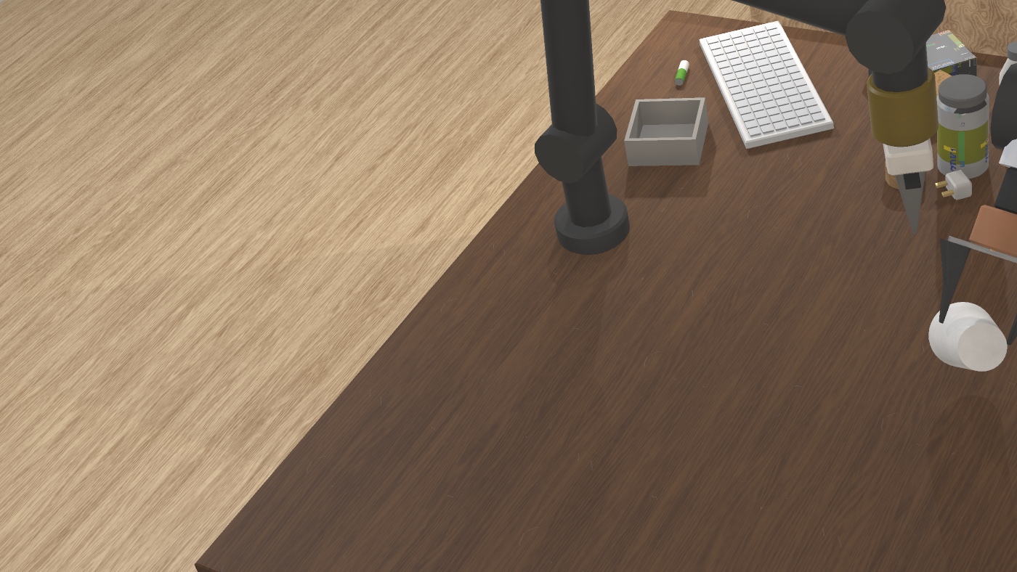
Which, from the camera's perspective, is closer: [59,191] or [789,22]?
[789,22]

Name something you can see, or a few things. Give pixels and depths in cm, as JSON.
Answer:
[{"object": "cup", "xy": [967, 338], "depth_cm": 177.0}, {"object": "charger", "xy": [956, 185], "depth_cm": 211.7}]

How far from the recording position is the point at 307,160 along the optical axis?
3.653 metres

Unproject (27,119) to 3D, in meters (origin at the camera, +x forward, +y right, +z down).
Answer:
(4.037, -1.222, -0.424)

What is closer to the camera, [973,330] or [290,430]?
[973,330]

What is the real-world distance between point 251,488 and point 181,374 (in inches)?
15.24

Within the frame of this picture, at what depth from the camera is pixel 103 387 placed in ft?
10.403

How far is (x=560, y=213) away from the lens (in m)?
2.217

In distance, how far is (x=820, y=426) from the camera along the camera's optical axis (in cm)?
186.8

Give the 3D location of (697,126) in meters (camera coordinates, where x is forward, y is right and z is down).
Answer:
(2.294, 0.273, -0.230)

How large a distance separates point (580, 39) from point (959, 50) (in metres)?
0.671

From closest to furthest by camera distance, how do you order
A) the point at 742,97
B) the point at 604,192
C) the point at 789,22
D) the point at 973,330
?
the point at 973,330
the point at 604,192
the point at 742,97
the point at 789,22

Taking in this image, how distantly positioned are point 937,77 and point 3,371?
198.4 cm

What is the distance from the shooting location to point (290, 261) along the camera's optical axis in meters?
3.372

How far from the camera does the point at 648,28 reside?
12.504 ft

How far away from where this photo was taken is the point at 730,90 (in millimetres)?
2399

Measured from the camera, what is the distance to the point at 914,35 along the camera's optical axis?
1.669 metres

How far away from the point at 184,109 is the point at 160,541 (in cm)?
143.5
